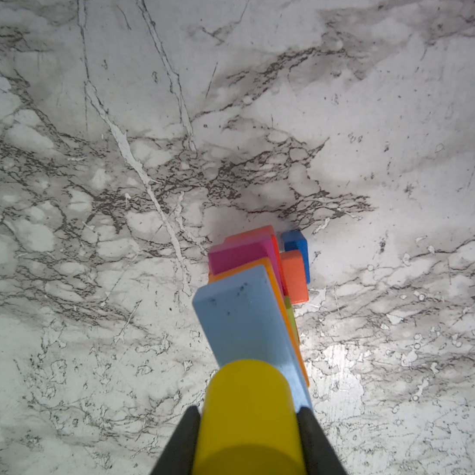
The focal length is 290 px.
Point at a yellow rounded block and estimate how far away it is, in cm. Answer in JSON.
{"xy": [250, 471], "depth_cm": 6.6}
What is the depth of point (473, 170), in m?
0.203
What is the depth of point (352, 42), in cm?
18.7
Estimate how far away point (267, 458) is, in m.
0.067
